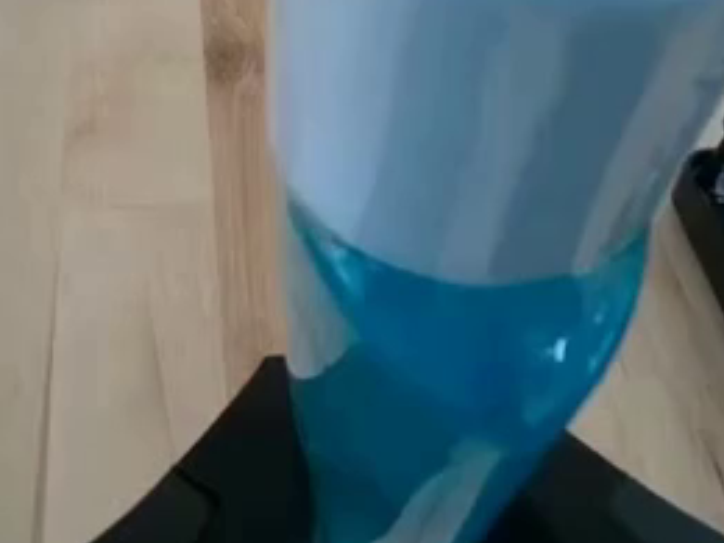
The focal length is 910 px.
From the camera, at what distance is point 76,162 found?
261 mm

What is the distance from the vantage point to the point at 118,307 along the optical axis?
236 mm

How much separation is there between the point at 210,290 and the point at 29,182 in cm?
6.5

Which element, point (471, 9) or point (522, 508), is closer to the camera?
point (471, 9)

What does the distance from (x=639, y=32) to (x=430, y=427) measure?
0.108 ft

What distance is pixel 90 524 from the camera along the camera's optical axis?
20.3cm

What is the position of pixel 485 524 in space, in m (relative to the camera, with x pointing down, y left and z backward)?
(0.021, -0.010, -0.078)

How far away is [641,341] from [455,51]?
0.738 feet

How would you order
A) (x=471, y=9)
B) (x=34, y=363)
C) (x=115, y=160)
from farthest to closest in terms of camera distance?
(x=115, y=160), (x=34, y=363), (x=471, y=9)

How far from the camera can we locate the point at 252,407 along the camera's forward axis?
0.294 ft

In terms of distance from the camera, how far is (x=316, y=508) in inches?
3.29

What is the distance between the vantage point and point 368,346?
2.40 inches

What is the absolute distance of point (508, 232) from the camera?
5.2 centimetres

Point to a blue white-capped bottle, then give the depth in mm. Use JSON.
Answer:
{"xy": [513, 154], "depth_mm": 47}

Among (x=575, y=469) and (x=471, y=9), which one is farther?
(x=575, y=469)

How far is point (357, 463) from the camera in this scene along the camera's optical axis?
2.91 inches

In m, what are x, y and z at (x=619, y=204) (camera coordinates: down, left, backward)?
(-0.004, -0.014, -0.051)
